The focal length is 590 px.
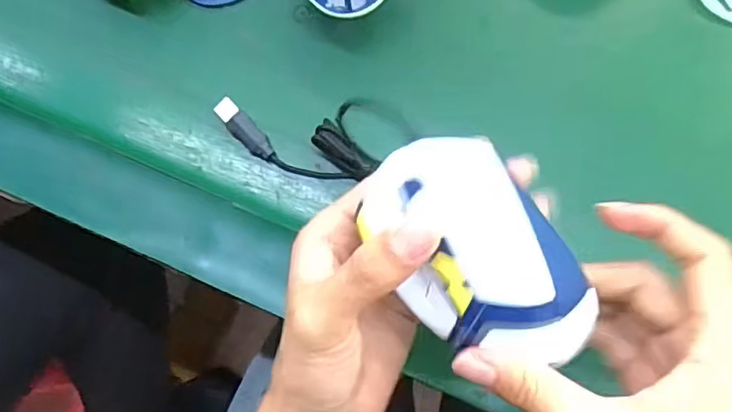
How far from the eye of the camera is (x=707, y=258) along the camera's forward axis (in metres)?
0.227

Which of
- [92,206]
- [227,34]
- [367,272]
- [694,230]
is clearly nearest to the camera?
[367,272]

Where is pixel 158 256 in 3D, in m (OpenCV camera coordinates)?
(-0.122, 0.029, 0.346)

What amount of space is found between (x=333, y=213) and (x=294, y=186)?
4.21 inches

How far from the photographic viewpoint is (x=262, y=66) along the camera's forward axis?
38.4cm

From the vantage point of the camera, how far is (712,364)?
214 millimetres

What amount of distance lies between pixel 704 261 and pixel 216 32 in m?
0.309

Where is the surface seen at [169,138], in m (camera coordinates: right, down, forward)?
(-0.123, -0.042, 0.368)

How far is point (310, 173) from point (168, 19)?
0.142 metres

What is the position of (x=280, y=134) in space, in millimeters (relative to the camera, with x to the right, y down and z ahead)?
(-54, -45, 371)

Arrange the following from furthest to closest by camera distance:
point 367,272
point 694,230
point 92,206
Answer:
point 92,206
point 694,230
point 367,272

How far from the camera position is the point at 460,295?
0.744 ft

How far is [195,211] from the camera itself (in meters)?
0.352

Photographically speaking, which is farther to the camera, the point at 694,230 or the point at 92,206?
the point at 92,206

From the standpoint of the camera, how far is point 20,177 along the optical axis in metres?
0.358

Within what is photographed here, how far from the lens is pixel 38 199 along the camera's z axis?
35.5 centimetres

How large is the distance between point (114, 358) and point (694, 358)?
2.044 ft

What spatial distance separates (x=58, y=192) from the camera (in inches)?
13.98

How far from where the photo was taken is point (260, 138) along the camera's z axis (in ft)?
1.188

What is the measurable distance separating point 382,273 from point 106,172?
0.738 feet

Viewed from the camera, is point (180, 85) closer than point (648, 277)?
No

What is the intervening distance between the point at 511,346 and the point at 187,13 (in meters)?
0.293

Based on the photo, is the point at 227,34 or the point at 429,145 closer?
the point at 429,145
